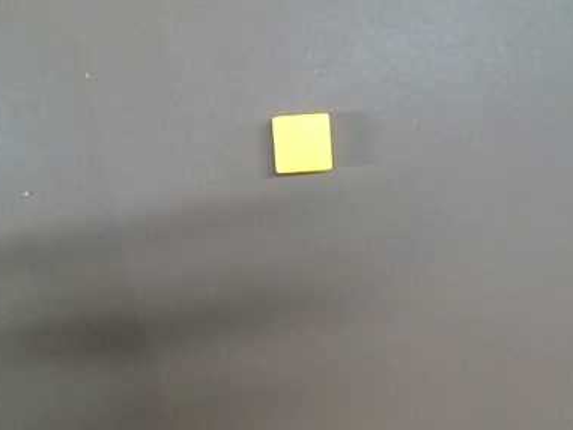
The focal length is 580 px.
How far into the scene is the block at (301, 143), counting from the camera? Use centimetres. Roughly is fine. 54 centimetres or so.
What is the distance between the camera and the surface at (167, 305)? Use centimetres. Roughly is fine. About 61 centimetres from the camera.
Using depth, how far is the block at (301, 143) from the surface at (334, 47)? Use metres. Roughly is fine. Straight line: 0.10 metres.
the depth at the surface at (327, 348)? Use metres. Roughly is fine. I'd say 0.60 metres.
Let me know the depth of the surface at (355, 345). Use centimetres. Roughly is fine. 60 centimetres.
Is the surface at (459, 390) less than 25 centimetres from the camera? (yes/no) no
